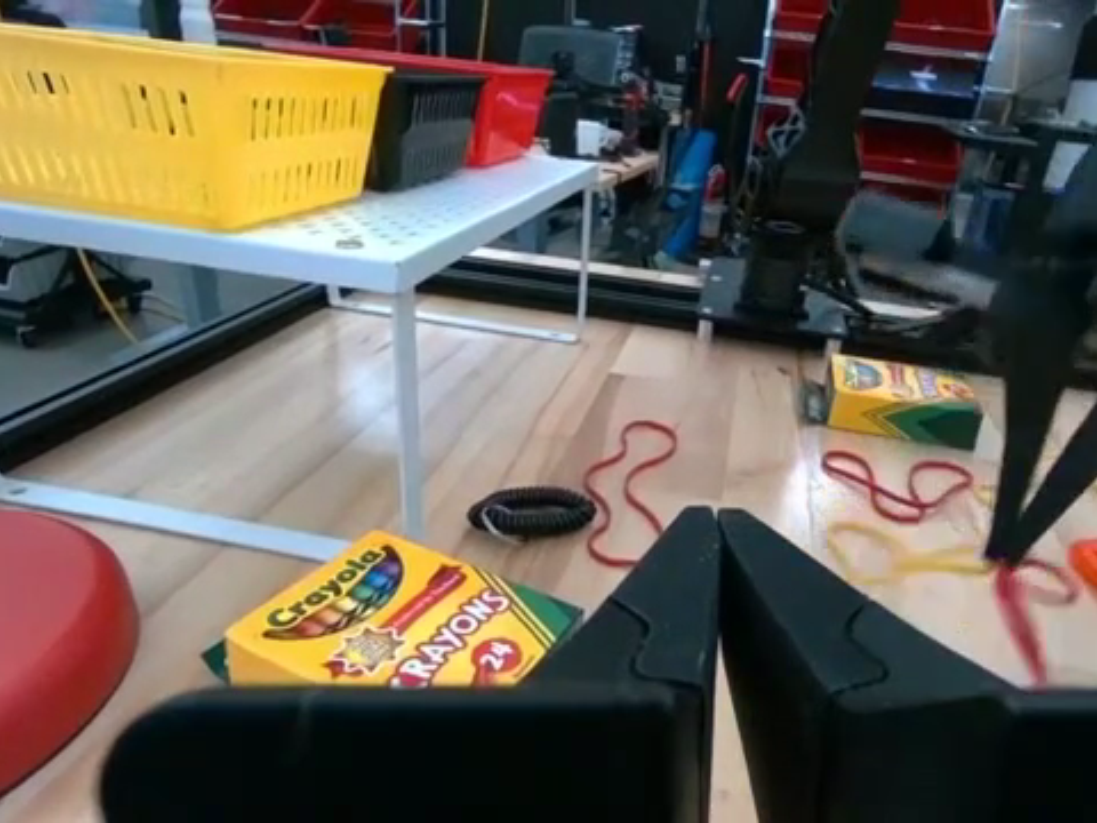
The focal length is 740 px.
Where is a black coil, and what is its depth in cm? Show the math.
Pixel: (535, 510)
Edge pixels: (469, 513), (595, 513)
Size in pixels = 595 - 469 = 126 px
True size ~ 5.9 cm
Distance = focal length * true size / size in pixels = 740 * 5.9 / 126 = 34.7 cm
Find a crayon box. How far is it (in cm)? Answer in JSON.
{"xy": [398, 618], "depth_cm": 25.3}
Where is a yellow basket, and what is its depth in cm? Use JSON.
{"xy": [129, 126], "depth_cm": 24.9}
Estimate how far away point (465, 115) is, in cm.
40.8
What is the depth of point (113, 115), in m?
0.248
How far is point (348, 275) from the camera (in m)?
0.257
